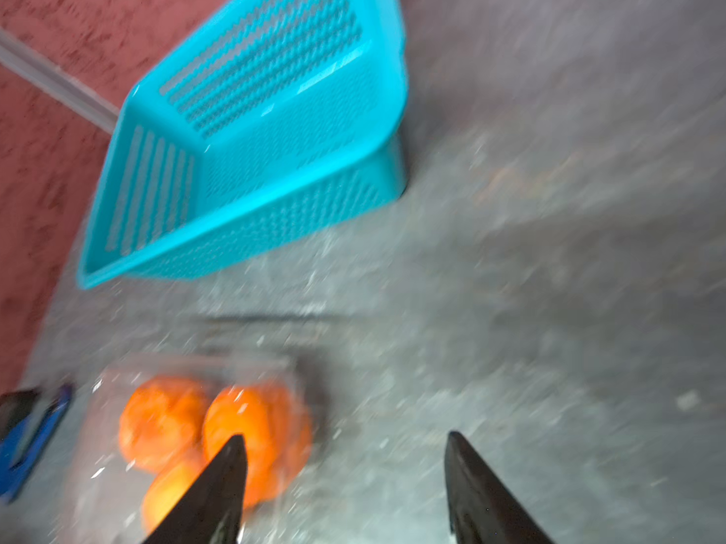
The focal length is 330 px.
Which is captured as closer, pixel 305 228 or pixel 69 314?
pixel 305 228

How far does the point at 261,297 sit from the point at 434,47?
29.2 centimetres

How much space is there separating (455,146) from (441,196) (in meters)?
0.04

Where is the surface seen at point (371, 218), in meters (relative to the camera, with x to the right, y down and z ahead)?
(0.007, -0.046, 0.306)

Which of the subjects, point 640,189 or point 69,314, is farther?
point 69,314

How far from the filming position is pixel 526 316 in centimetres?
22.2

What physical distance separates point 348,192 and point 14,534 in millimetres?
645

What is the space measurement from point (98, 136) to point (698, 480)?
998 millimetres

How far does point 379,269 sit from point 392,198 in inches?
2.29

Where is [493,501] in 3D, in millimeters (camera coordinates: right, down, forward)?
(26, 43, 69)

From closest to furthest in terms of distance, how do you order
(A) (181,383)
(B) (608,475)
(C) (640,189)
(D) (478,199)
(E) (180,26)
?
(B) (608,475) → (C) (640,189) → (D) (478,199) → (A) (181,383) → (E) (180,26)

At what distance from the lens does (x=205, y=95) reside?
0.41m

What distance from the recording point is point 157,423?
266 mm

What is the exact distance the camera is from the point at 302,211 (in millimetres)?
272

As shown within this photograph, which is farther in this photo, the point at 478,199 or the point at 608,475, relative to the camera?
the point at 478,199

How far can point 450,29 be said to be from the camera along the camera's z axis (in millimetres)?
324

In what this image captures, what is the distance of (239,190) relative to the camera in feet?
1.36

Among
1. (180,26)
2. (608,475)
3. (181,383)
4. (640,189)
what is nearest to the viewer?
(608,475)

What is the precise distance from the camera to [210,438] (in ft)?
0.75

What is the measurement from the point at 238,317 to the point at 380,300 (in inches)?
6.69

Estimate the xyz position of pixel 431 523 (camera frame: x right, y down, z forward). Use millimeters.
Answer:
(42, 146, 211)

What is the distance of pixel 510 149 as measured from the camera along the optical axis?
26.2 centimetres

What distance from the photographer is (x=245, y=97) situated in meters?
0.42
